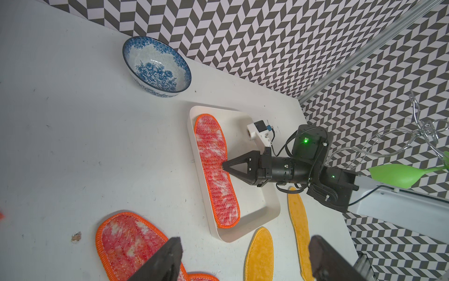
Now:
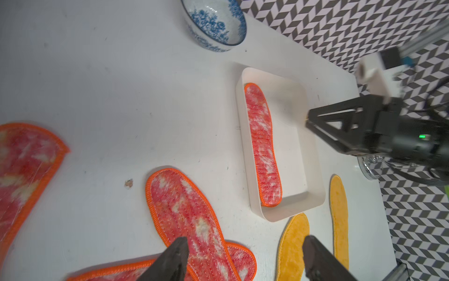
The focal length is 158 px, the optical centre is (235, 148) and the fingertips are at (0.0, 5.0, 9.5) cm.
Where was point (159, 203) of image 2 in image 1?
[111, 250]
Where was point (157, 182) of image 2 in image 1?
[108, 229]
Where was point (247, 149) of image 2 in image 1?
[201, 178]
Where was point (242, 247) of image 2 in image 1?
[206, 276]
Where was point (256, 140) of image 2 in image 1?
[209, 166]
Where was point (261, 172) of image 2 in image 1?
[215, 196]
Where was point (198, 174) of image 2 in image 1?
[155, 212]
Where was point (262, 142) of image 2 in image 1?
[216, 167]
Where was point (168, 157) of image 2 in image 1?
[119, 201]
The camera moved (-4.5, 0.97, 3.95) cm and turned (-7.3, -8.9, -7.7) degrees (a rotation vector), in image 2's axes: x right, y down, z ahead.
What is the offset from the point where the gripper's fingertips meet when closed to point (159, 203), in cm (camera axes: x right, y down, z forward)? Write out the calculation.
Match in image 1: (111, 250)
Lens distortion: small
Without the rotation = (111, 250) rotated by (7.3, 8.9, 7.7) degrees = (143, 202)
Parallax in x = 143 - 159 = -16 px
Pixels from centre = 143 - 235 = -92 px
Depth = (focal length × move right - pixels from centre × move ahead) / parallax = (158 × (-4.5) - (-92) × 3.95) / (-16) = (-711 - (-363.4)) / (-16) = -347.6 / (-16) = 21.7 cm
Right of the camera ≈ -10.7 cm
Down from the camera ≈ 7.1 cm
Offset = (right, down, depth) - fingertips = (-10.7, 7.1, 21.7) - (0.0, 5.0, 9.5) = (-10.7, 2.1, 12.2) cm
Between the fingers? no
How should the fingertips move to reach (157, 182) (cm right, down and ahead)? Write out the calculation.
Match in image 1: (108, 229)
Lens distortion: small
Without the rotation = (108, 229) rotated by (7.3, 8.9, 7.7) degrees = (142, 185)
Parallax in x = 142 - 157 = -15 px
Pixels from centre = 142 - 235 = -93 px
Depth = (focal length × move right - pixels from centre × move ahead) / parallax = (158 × (-4.5) - (-93) × 3.95) / (-15) = (-711 - (-367.35)) / (-15) = -343.65 / (-15) = 22.9 cm
Right of the camera ≈ -11.5 cm
Down from the camera ≈ 4.6 cm
Offset = (right, down, depth) - fingertips = (-11.5, 4.6, 22.9) - (0.0, 5.0, 9.5) = (-11.5, -0.4, 13.4) cm
Between the fingers? no
